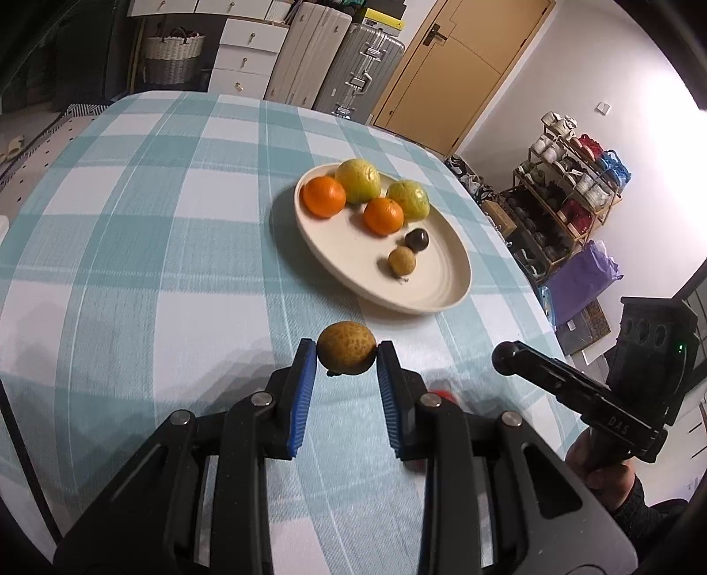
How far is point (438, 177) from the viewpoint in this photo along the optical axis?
0.57 m

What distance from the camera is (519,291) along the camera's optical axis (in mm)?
419

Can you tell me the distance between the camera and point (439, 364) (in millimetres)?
245

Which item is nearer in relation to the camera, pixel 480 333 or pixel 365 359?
pixel 365 359

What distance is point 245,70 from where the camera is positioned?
4.346 ft

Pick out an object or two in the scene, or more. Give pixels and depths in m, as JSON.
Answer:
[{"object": "checked tablecloth", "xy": [132, 247], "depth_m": 0.180}, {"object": "plate", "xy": [442, 296], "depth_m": 0.294}]

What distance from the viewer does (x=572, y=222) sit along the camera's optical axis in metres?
1.34

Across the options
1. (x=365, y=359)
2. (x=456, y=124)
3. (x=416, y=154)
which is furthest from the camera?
(x=456, y=124)

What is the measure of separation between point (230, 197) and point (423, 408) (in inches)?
10.67

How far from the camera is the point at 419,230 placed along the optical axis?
316mm

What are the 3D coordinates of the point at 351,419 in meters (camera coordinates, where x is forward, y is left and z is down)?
(0.180, -0.003, 0.104)

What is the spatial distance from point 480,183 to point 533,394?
2354 mm

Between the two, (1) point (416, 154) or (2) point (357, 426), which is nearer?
(2) point (357, 426)

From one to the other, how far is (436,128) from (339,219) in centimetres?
279.1

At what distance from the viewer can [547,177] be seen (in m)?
1.60

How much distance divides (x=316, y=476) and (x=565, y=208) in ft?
6.78

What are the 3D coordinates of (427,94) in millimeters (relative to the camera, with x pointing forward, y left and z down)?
(2113, -771, -1769)

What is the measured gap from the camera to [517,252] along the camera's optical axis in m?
1.74
